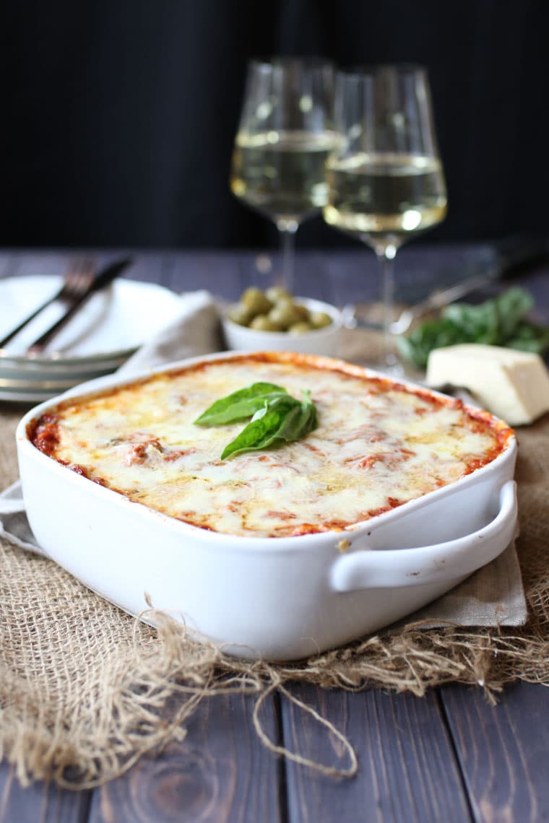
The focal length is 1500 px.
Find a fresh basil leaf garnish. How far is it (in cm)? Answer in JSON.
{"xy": [265, 417], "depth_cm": 90.6}
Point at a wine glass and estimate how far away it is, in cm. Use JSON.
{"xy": [385, 170], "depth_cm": 118.2}
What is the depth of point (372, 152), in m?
1.190
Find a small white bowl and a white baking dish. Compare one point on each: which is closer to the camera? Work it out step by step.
Small white bowl: pixel (287, 338), depth ~ 117.1 cm
White baking dish: pixel (267, 570), depth ~ 81.0 cm
Compare the depths: 81.0 < 117.1
Closer to the camera: white baking dish
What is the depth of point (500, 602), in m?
0.885
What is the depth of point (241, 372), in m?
1.029
